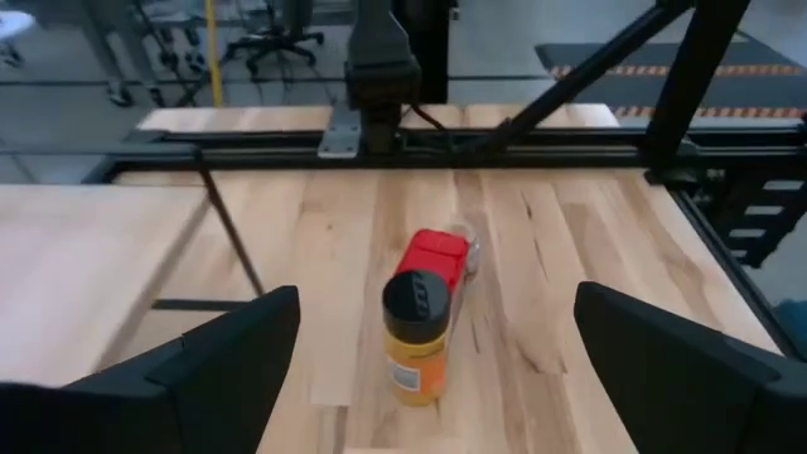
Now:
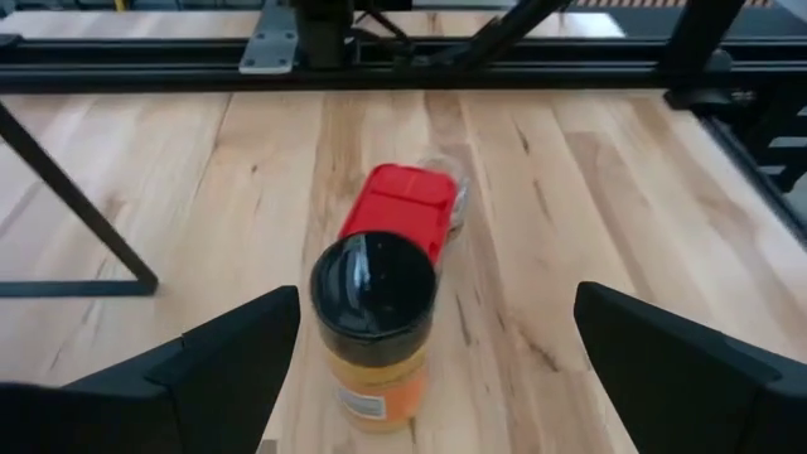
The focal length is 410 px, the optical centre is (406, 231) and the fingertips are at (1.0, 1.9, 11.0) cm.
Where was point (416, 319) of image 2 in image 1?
[442, 314]
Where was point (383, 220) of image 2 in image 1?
[422, 264]
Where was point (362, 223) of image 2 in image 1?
[408, 266]
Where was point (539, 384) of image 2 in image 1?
[525, 381]
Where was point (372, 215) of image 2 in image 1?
[415, 260]
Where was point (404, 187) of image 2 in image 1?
[435, 244]
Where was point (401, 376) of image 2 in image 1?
[432, 353]
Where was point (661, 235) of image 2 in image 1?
[628, 282]
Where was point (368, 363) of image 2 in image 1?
[412, 341]
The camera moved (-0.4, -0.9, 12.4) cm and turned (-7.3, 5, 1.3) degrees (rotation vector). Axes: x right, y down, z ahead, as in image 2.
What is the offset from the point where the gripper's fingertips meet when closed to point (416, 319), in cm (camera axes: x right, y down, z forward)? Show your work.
In image 1: (442, 314)
Lens distortion: small
Corrected for the turn = (442, 314) rotated by (7.3, -5, -1.3) degrees = (407, 260)
Parallax in y = 260 - 319 = -59 px
Pixels from centre = 260 - 231 = 29 px
Depth = (focal length * move down - pixels from centre * move ahead) / parallax = (410 * (-0.9) - 29 * 12.4) / (-59) = (-369 - 359.6) / (-59) = -728.6 / (-59) = 12.3 cm
Right of the camera = (x - centre x) * depth / focal length = (416 - 406) * 12.3 / 410 = 0.3 cm
Down from the camera = (y - centre y) * depth / focal length = (319 - 231) * 12.3 / 410 = 2.6 cm
Offset = (right, down, depth) - fingertips = (0.3, 2.6, 12.3) - (1.0, 1.9, 11.0) = (-0.7, 0.7, 1.3) cm
Between the fingers? maybe
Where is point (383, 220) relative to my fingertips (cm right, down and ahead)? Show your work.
In image 1: (422, 264)
Lens distortion: small
Corrected for the turn = (422, 264) rotated by (7.3, -5, -1.3) degrees = (386, 212)
Parallax in y = 212 - 220 = -8 px, too small to triangulate
Estimated depth ≈ 19.6 cm
Right of the camera = (x - centre x) * depth / focal length = (383 - 406) * 19.6 / 410 = -1.1 cm
Down from the camera = (y - centre y) * depth / focal length = (220 - 231) * 19.6 / 410 = -0.5 cm
Offset = (right, down, depth) - fingertips = (-1.1, -0.5, 19.6) - (1.0, 1.9, 11.0) = (-2.1, -2.4, 8.6) cm
Between the fingers? no
